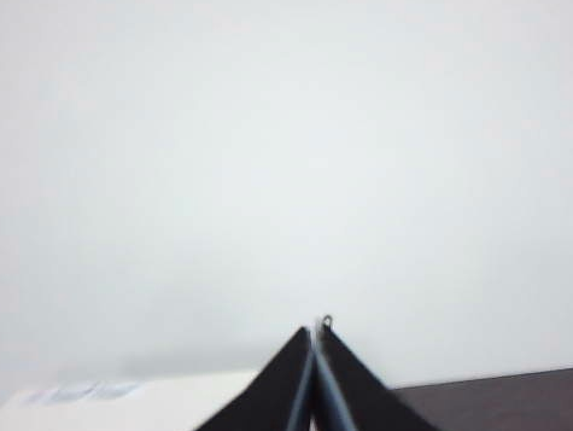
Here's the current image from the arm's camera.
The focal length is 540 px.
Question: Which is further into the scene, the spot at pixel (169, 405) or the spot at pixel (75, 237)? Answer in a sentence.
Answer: Out of the spot at pixel (169, 405) and the spot at pixel (75, 237), the one further from the camera is the spot at pixel (75, 237).

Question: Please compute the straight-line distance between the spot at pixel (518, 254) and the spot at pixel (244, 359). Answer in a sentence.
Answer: The actual distance between the spot at pixel (518, 254) and the spot at pixel (244, 359) is close to 426 millimeters.

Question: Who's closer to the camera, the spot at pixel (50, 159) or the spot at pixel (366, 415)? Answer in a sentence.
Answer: For the spot at pixel (50, 159) versus the spot at pixel (366, 415), closer to the camera is the spot at pixel (366, 415).

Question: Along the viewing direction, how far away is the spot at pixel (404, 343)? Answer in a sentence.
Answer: The estimated depth of the spot at pixel (404, 343) from the camera is 790 millimeters.

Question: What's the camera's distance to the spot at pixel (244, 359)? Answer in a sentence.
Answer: Measured from the camera, the spot at pixel (244, 359) is 826 millimeters away.

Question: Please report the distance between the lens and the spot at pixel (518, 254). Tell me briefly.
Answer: The spot at pixel (518, 254) sits 720 millimeters from the camera.

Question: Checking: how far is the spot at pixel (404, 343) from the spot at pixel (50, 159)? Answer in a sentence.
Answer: Going straight from the spot at pixel (404, 343) to the spot at pixel (50, 159) covers 556 millimeters.

